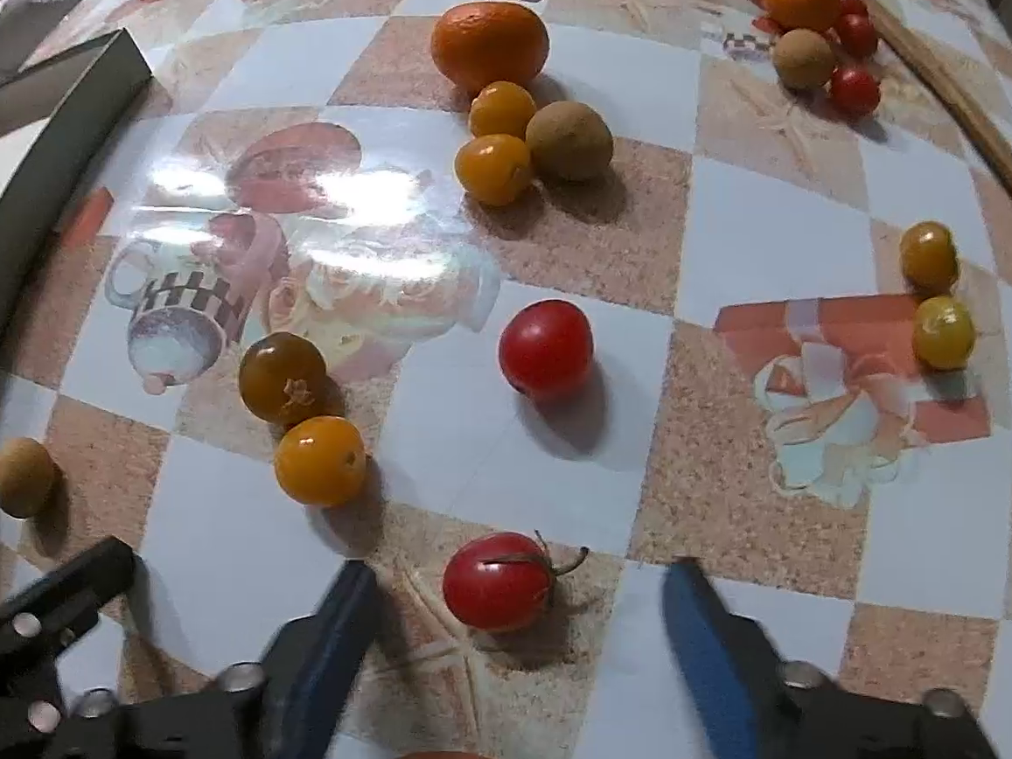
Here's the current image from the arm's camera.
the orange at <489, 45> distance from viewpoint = 133 millimeters
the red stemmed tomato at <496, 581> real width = 25 millimeters
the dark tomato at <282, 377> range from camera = 119 millimeters
